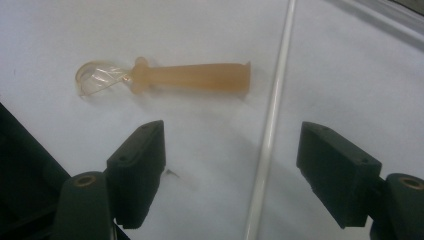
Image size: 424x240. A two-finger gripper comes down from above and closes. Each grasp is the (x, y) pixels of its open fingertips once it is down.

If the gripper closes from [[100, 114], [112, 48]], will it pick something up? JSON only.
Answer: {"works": false, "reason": "misses"}

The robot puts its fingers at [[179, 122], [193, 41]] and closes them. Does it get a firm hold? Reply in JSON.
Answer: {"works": true}

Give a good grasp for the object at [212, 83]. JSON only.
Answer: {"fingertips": [[186, 106], [197, 54]]}

